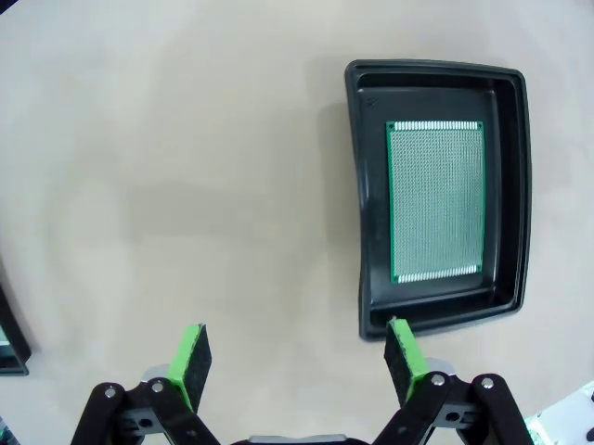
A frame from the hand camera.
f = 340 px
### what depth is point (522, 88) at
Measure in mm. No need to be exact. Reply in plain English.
Approximately 189 mm.

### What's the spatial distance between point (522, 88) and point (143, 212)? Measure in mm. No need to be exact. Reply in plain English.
My estimate is 299 mm.

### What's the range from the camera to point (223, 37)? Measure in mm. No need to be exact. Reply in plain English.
That's 210 mm.

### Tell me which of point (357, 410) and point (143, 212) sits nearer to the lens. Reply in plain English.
Looks like point (143, 212).

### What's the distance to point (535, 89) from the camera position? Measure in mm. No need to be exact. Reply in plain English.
215 mm.

